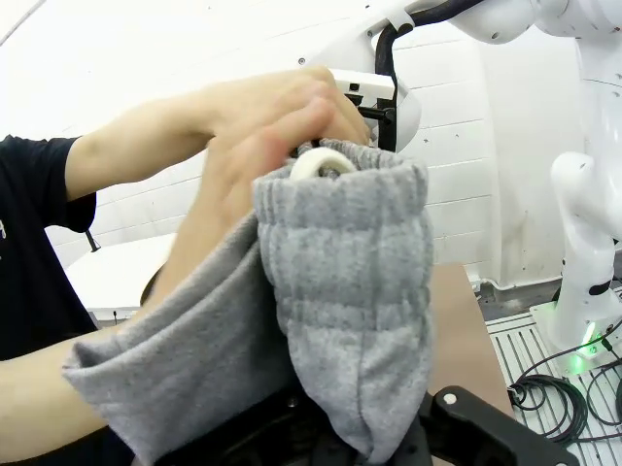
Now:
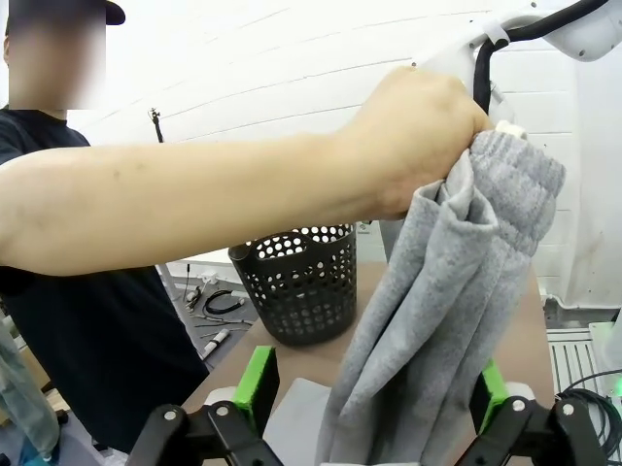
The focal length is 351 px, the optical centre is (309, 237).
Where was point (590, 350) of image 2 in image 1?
[536, 334]
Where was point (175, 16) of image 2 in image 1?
[76, 48]
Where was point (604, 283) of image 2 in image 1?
[538, 259]
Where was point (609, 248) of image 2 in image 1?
[537, 224]
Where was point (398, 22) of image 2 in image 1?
[299, 31]
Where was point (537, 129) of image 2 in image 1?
[450, 120]
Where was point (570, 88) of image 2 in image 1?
[479, 76]
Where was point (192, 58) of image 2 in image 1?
[95, 91]
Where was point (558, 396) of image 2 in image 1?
[510, 387]
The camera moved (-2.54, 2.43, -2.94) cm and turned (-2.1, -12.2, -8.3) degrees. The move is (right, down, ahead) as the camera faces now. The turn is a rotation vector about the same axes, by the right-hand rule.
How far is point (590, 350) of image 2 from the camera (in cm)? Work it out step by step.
In image 1: (536, 334)
Lens distortion: too large to triangulate
Estimated depth ~ 57.3 cm
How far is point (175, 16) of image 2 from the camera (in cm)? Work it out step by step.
In image 1: (76, 48)
Lens distortion: too large to triangulate
Estimated depth ~ 183.0 cm
